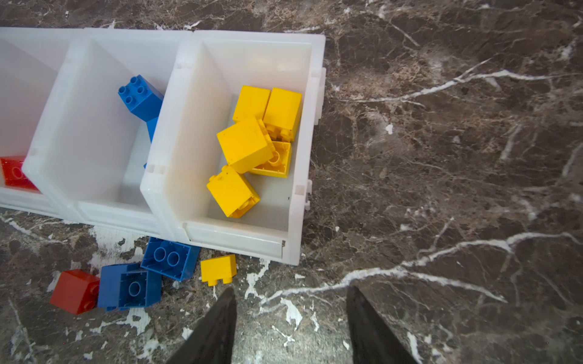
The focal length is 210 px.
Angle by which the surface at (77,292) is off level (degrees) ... 2 deg
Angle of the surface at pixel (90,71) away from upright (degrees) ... 1 deg
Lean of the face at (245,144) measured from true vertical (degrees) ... 89 deg
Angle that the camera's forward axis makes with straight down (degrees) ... 14 deg
